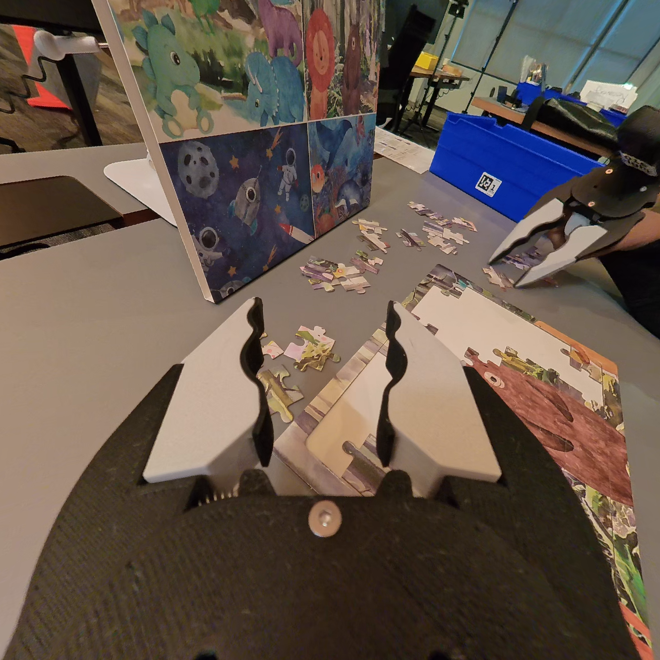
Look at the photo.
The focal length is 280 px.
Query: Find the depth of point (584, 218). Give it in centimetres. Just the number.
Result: 33.8
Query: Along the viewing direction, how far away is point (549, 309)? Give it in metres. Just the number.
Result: 0.343
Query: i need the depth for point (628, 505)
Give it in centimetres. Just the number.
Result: 19.3
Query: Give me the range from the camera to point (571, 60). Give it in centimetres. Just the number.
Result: 428.5
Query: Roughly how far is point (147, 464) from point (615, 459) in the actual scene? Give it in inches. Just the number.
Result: 12.4
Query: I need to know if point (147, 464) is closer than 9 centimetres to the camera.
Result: Yes
